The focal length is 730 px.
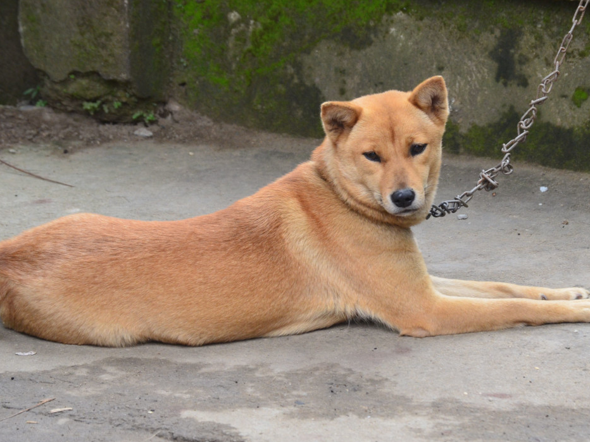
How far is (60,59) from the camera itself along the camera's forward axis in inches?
310

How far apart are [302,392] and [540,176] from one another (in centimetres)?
394

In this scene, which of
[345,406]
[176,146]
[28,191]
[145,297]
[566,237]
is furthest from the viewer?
[176,146]

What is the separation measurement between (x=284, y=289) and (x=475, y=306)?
1044 mm

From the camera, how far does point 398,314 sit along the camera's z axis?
3992 mm

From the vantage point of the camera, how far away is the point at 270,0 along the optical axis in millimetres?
7388

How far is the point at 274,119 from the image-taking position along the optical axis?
7.67 meters

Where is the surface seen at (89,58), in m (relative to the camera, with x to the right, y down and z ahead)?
(-2.16, -1.72, 7.80)

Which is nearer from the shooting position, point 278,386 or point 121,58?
point 278,386

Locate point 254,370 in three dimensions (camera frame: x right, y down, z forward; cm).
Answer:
(-20, 74, 364)

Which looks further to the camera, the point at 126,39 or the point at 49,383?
the point at 126,39

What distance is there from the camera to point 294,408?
3179mm

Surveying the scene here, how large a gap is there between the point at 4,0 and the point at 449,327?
6.60 metres

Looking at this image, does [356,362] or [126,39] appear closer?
[356,362]

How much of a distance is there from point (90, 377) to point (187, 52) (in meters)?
5.03

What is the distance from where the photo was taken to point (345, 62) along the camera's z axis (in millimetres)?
7170

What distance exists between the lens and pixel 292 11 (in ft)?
24.0

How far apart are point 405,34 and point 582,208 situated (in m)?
2.34

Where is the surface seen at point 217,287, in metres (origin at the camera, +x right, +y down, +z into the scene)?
(-0.41, 0.35, 3.89)

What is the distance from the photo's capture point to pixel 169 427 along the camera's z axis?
302 centimetres

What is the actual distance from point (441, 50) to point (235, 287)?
150 inches

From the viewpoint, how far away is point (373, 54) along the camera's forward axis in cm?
704

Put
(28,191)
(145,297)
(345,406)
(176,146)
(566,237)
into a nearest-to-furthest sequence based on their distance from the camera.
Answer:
(345,406)
(145,297)
(566,237)
(28,191)
(176,146)
